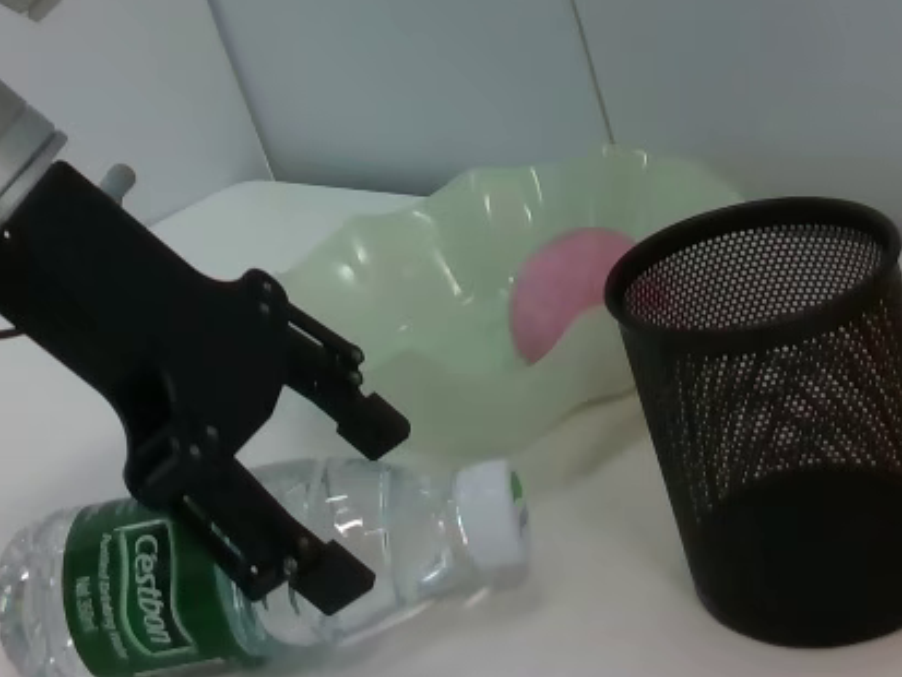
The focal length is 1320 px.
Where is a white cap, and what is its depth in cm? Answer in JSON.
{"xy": [492, 512], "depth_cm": 43.7}
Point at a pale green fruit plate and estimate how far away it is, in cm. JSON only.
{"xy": [413, 282], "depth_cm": 65.1}
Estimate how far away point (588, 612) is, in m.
0.418
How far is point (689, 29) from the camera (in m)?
0.634
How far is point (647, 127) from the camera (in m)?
0.686
